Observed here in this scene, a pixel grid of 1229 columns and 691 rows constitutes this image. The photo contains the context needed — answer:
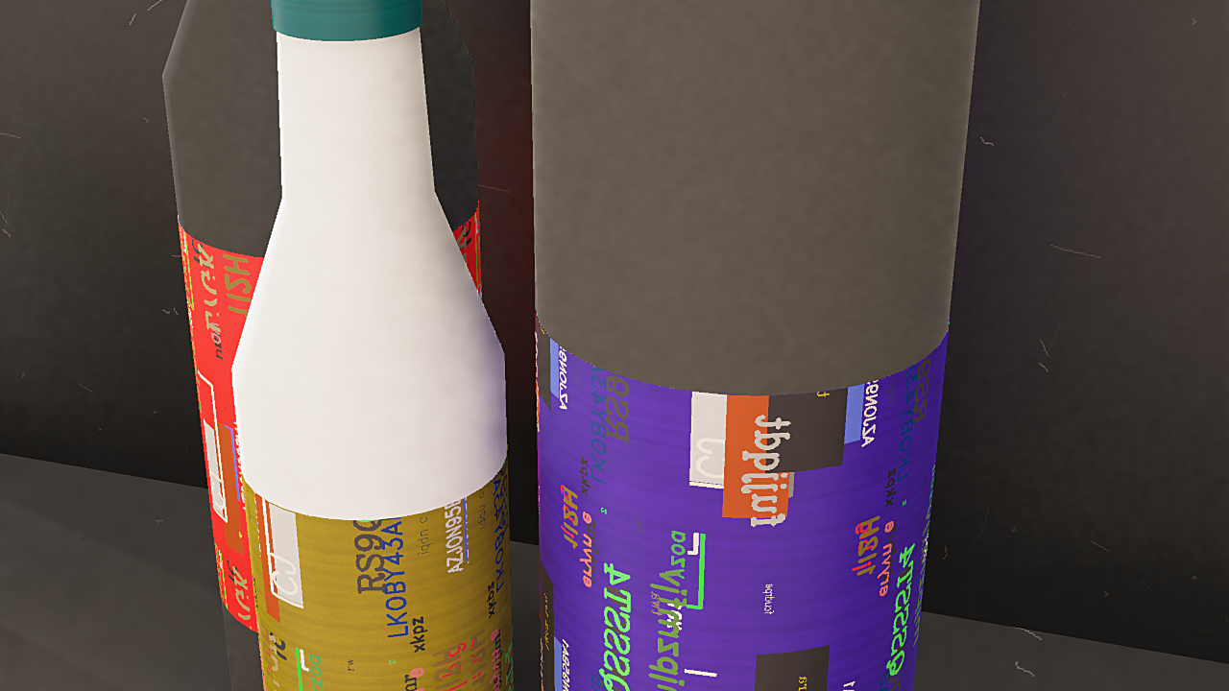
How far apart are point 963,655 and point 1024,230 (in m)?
0.132

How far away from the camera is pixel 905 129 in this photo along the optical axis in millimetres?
301

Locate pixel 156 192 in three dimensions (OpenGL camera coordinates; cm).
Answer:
(-15.1, 5.1, -54.7)

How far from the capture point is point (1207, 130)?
17.22 inches

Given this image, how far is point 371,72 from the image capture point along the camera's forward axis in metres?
0.326

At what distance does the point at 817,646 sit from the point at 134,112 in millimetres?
310

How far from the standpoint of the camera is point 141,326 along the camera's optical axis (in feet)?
1.873

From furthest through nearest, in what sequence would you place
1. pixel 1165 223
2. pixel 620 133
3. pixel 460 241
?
1. pixel 1165 223
2. pixel 460 241
3. pixel 620 133

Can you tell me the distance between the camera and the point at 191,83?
1.258ft

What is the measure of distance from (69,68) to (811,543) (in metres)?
0.327

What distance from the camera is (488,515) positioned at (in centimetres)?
36.7

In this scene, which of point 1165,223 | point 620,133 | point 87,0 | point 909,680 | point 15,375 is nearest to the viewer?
point 620,133

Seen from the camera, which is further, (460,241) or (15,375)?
(15,375)

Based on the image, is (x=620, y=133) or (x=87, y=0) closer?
(x=620, y=133)

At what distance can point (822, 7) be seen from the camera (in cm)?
28.4

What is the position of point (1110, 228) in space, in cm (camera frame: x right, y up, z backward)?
(13.7, 3.2, -45.6)

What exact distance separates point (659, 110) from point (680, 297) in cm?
3.6

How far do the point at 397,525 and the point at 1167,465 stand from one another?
0.796ft

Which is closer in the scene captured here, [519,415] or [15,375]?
[519,415]

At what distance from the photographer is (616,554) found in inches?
13.35

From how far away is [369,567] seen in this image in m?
0.354

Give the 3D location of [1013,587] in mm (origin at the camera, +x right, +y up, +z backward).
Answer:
(123, -75, -510)

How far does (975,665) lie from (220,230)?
259mm
